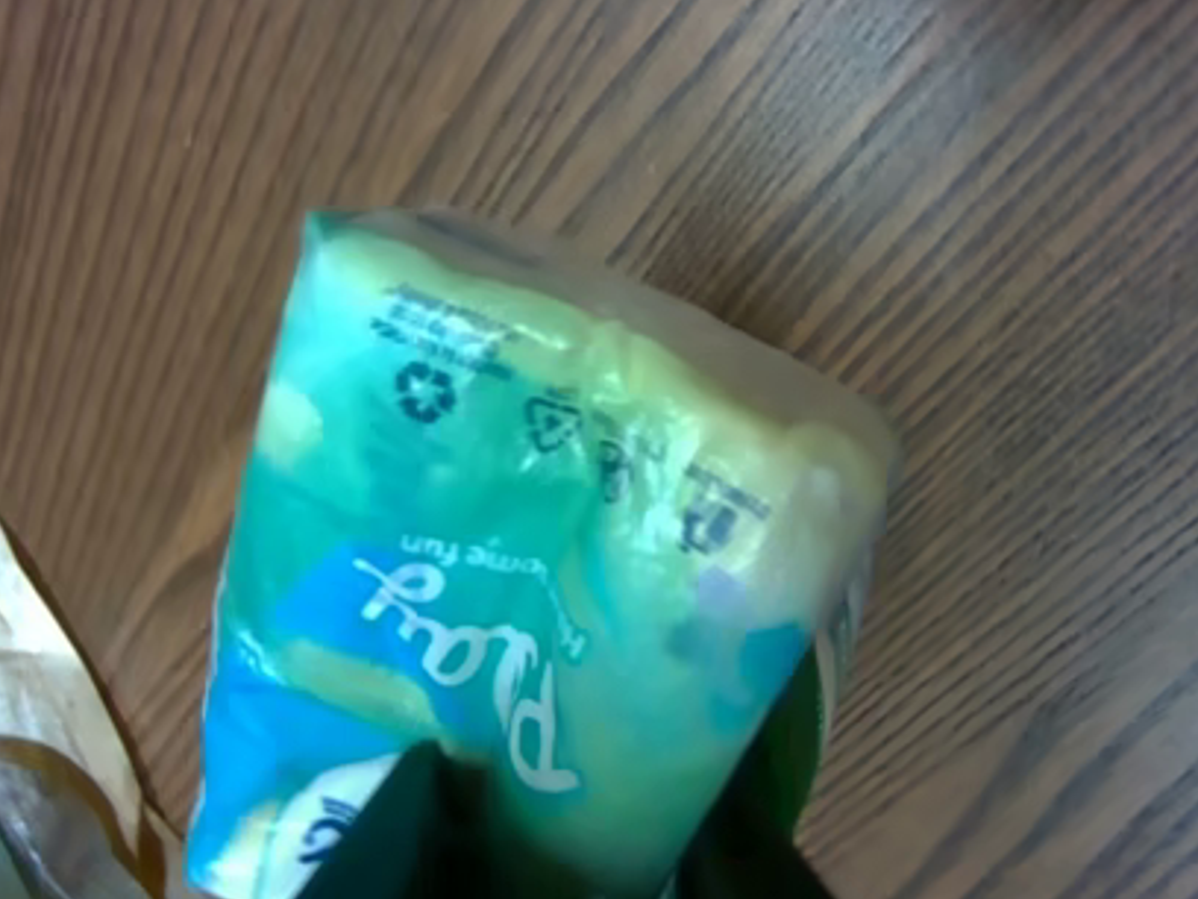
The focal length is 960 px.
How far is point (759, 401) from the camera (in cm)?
7.2
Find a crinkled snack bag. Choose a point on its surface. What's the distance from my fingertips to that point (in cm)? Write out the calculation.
Where the fingertips would meet: pixel (594, 798), depth ≈ 9.5 cm
Crinkled snack bag: pixel (562, 492), depth ≈ 7.3 cm
Ahead = object depth - fingertip depth = 7.3 - 9.5 = -2.2 cm
Right of the fingertips ≈ -0.2 cm
Down from the fingertips ≈ -3.2 cm
Straight-line distance = √(ahead² + right² + down²) = √((-2.2)² + (-0.2)² + (-3.2)²) = 3.9 cm
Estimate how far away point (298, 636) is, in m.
0.083
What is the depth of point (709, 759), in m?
0.075
